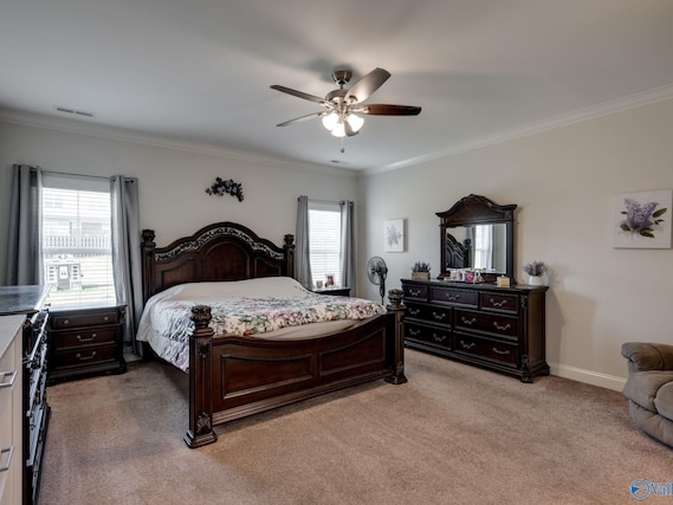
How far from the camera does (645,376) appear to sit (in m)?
2.65

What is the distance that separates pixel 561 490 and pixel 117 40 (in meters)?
3.74

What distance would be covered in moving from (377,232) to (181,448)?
14.1 ft

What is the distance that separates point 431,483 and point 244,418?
1.43 metres

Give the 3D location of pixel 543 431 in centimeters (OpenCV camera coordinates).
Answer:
(147, 127, 272)

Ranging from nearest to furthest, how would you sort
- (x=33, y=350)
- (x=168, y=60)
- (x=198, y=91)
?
1. (x=33, y=350)
2. (x=168, y=60)
3. (x=198, y=91)

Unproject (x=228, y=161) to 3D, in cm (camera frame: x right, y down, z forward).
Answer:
(-147, -124, 503)

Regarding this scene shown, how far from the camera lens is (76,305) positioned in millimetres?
3917

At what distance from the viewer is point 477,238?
4628 millimetres

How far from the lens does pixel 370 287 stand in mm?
6199

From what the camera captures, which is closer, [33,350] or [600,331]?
[33,350]

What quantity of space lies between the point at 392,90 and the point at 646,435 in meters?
3.16

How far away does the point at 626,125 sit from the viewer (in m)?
3.47

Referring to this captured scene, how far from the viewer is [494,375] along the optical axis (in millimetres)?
3916

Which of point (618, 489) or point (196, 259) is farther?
point (196, 259)

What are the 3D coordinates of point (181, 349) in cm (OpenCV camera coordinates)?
(-121, 75, 287)

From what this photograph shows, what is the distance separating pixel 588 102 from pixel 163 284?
4.79 m

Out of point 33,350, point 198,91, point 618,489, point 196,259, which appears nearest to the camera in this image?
point 33,350

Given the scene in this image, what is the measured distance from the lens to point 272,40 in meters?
2.39

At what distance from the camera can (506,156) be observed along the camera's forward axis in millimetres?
4355

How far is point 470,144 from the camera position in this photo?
4689 mm

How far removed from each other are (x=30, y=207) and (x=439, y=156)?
4.75 m

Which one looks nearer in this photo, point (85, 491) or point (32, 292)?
point (85, 491)
